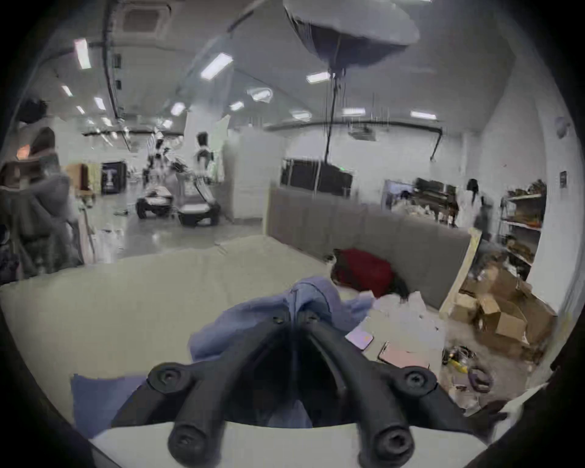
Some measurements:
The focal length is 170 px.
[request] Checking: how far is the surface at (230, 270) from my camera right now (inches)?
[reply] 27.0in
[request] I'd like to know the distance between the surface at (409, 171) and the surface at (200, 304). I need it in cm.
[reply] 660.2cm
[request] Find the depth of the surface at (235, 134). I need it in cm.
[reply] 274.8cm
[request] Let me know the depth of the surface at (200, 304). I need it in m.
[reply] 0.459m
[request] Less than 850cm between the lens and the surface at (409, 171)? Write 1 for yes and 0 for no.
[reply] 1
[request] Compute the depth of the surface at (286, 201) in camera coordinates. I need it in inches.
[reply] 39.2in
